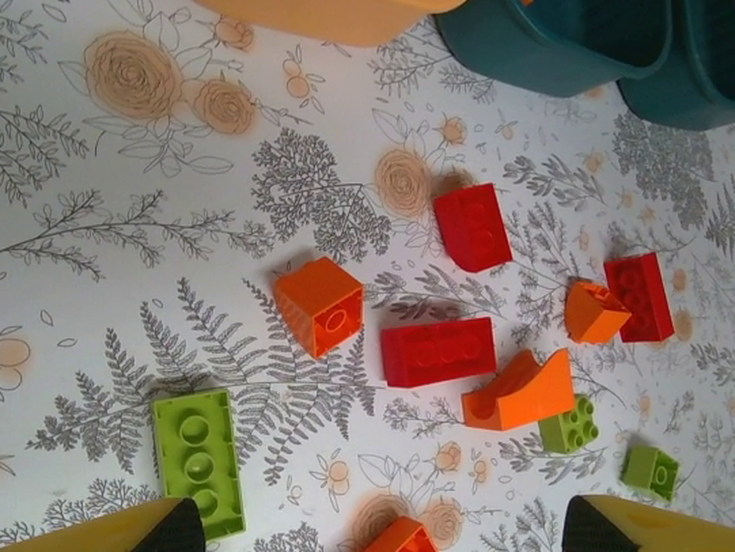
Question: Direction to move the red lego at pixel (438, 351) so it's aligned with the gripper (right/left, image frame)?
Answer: left

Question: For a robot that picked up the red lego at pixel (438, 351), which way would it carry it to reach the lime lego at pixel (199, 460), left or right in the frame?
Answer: left

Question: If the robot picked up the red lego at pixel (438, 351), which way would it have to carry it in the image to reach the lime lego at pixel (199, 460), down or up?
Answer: down

